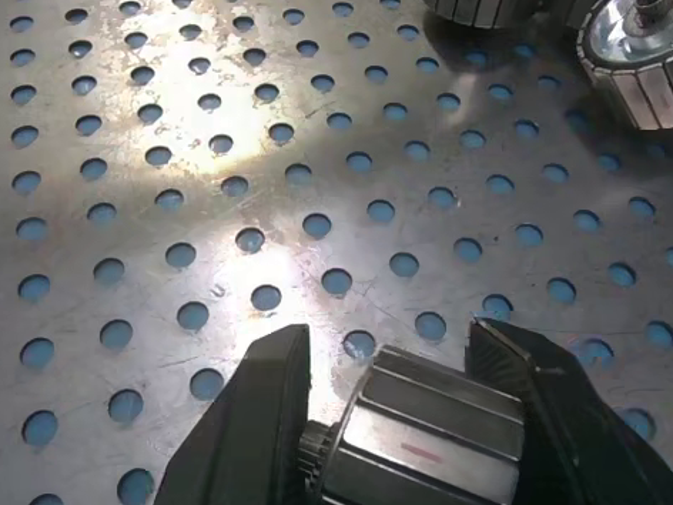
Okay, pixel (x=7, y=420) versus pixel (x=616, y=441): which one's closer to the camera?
Pixel (x=616, y=441).
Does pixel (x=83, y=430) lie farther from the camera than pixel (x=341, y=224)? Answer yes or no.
No.
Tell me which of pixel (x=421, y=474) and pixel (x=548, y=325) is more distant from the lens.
Pixel (x=548, y=325).
